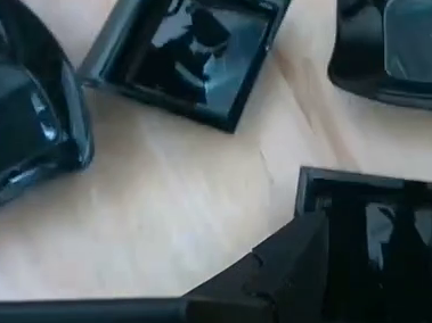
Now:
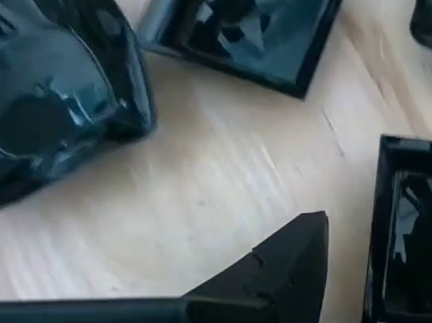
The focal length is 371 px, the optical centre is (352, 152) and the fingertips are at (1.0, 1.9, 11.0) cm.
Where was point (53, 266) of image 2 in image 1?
out of view
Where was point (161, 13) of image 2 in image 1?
[107, 50]
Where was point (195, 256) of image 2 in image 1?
[135, 278]
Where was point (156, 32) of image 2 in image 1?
[102, 68]
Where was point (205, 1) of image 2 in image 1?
[150, 40]
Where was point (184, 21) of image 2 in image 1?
[128, 58]
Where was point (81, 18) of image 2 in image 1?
[26, 55]
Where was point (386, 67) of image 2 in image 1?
[315, 101]
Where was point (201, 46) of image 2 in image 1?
[143, 81]
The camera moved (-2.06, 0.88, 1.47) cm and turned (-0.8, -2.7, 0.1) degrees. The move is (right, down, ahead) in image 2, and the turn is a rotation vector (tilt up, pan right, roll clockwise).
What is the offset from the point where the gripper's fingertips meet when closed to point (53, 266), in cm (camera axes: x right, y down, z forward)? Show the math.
Match in image 1: out of view, so can't triangulate
Depth by eye ≈ 12.0 cm
Right of the camera ≈ -9.9 cm
Down from the camera ≈ 3.8 cm
Offset = (right, down, depth) − fingertips = (-9.9, 3.8, 12.0) − (1.0, 1.9, 11.0) = (-10.9, 1.9, 1.0) cm
Between the fingers? no
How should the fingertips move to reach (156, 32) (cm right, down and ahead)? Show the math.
Match in image 1: (102, 68)
Lens distortion: small
Corrected for the turn = (102, 68) rotated by (0.8, 2.7, -0.1) degrees = (126, 66)
Parallax in y = 66 − 32 = 34 px
Pixels from centre = 66 − 152 = -86 px
Depth = (focal length × move down − pixels from centre × move ahead) ÷ parallax = (371 × 0.88 − (-86) × 1.47) ÷ 34 = (326.48 − (-126.42)) ÷ 34 = 452.9 ÷ 34 = 13.3 cm
Right of the camera = (x − centre x) × depth ÷ focal length = (156 − 352) × 13.3 ÷ 371 = -7.0 cm
Down from the camera = (y − centre y) × depth ÷ focal length = (32 − 152) × 13.3 ÷ 371 = -4.3 cm
Offset = (right, down, depth) − fingertips = (-7.0, -4.3, 13.3) − (1.0, 1.9, 11.0) = (-8.0, -6.2, 2.3) cm
Between the fingers? no
